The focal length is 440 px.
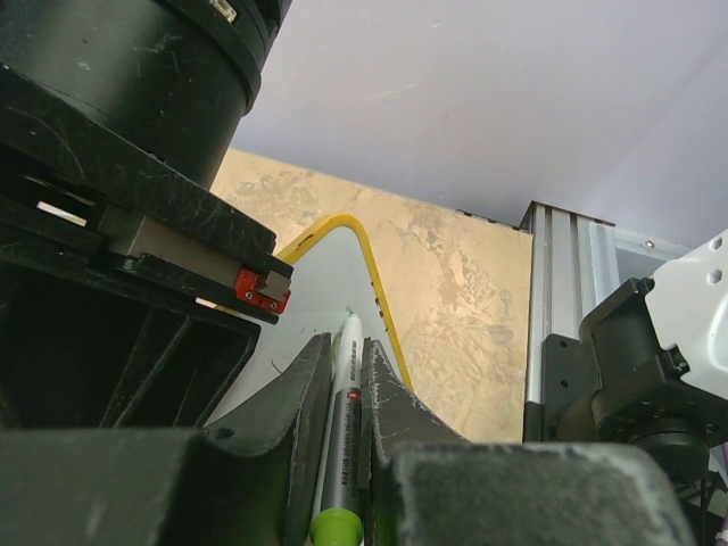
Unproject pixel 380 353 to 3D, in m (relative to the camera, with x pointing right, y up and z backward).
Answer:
(0.003, -0.022, -0.129)

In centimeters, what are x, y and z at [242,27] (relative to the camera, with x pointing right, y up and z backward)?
(-3.0, 5.8, -10.3)

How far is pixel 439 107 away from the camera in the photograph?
47.7 cm

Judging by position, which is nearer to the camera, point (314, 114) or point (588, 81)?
point (588, 81)

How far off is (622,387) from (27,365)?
9.62 inches

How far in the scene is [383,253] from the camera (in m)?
0.446

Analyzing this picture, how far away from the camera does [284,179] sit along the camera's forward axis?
0.501m

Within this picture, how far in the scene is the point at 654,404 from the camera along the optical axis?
0.213 meters

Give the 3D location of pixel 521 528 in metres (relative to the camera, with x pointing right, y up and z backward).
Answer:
(0.010, -0.017, -0.030)

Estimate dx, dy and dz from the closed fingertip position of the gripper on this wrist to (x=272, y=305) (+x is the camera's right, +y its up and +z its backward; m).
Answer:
(-0.019, 0.017, 0.027)

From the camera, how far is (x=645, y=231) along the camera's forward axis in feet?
1.688

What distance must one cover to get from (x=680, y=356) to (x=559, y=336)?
0.194m

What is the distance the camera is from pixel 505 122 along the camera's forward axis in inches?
18.48

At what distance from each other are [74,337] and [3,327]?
0.046ft

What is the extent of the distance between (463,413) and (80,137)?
32.3 centimetres

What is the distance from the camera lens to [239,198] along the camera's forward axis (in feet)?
1.538

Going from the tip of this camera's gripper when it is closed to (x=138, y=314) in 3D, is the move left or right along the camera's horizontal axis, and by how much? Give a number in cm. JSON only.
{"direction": "left", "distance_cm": 5.1}

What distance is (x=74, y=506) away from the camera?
0.031 m

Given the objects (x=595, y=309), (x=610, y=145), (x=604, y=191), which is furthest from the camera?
(x=604, y=191)

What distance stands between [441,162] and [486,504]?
20.38 inches

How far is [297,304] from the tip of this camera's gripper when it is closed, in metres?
0.035

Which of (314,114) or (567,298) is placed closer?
(567,298)

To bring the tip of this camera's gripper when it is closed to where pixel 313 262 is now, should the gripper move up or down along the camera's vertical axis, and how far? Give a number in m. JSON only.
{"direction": "up", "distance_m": 0.030}

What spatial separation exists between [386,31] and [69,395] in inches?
17.28

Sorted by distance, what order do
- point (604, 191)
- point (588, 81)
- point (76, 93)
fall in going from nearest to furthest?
point (76, 93) → point (588, 81) → point (604, 191)

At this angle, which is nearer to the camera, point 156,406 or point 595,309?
point 156,406

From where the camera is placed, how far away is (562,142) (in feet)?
1.537
